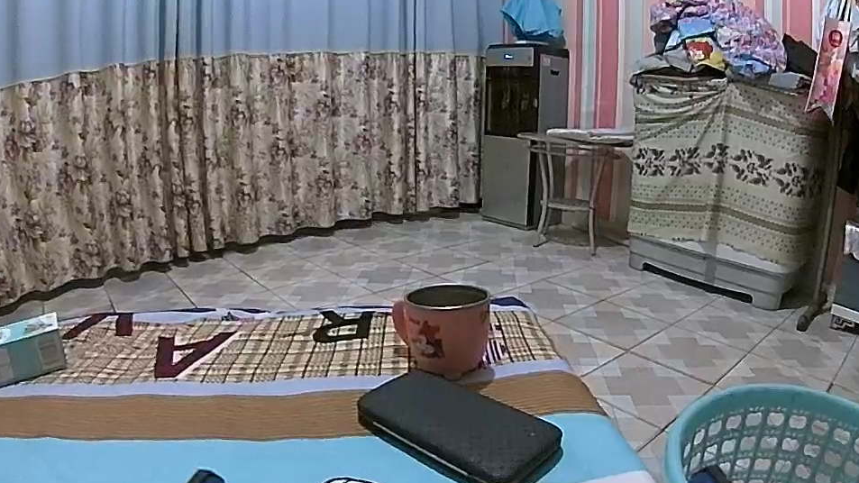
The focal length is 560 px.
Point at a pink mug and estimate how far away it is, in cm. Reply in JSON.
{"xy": [446, 328], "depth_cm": 48.5}
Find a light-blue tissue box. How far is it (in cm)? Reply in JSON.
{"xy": [21, 355], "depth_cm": 45.8}
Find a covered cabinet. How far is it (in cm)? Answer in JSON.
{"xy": [724, 177], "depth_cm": 196.9}
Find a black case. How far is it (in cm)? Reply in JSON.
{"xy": [460, 432], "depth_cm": 40.5}
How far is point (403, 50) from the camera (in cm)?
279.9
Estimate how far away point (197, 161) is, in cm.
231.2
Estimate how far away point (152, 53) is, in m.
1.992
